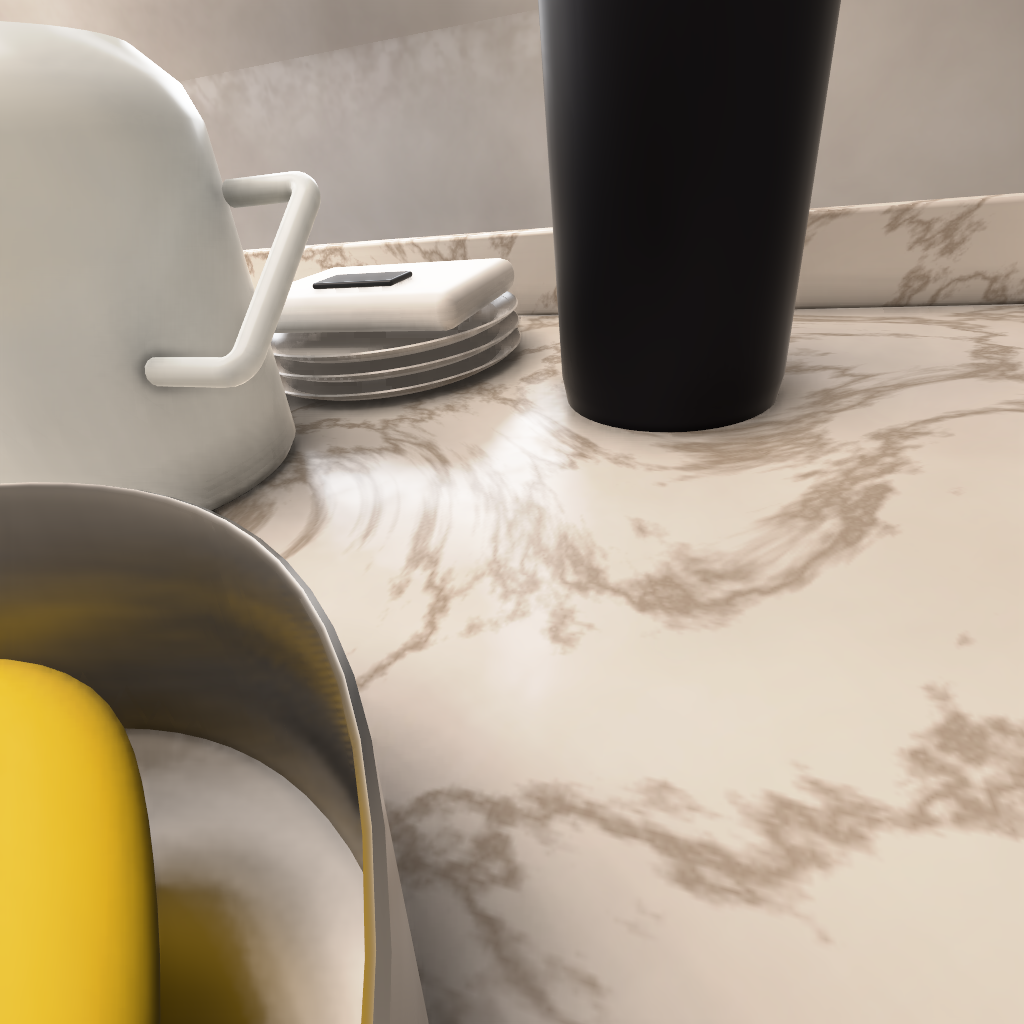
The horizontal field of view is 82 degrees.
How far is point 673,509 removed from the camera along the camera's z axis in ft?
1.110

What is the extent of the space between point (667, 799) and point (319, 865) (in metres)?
0.112

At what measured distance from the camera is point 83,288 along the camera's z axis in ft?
0.997

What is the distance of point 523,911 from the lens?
168mm

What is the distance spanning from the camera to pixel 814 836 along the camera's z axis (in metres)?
0.177

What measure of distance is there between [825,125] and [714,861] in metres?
1.370

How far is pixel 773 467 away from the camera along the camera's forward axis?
0.367 meters

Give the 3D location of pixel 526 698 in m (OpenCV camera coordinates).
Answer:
(0.006, 0.074, 0.233)

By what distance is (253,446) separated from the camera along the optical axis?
0.406m

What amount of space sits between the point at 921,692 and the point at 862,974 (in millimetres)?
106

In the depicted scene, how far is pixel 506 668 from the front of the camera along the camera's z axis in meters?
0.248

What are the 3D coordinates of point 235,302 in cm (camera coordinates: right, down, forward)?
(-18.0, -13.7, 38.2)

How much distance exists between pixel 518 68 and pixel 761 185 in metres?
1.158

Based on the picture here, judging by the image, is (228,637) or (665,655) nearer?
(228,637)

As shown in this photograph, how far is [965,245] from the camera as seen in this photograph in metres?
0.581

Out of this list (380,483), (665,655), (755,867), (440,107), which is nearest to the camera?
(755,867)

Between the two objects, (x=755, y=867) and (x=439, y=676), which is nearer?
(x=755, y=867)

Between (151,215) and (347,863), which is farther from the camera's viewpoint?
(151,215)

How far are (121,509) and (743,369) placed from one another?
36.9 cm

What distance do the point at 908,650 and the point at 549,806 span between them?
157 millimetres

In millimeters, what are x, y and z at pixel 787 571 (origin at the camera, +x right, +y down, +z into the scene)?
(132, 29, 282)

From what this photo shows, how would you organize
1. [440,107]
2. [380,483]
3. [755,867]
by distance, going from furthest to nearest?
[440,107], [380,483], [755,867]

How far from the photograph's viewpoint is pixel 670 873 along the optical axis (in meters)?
0.173
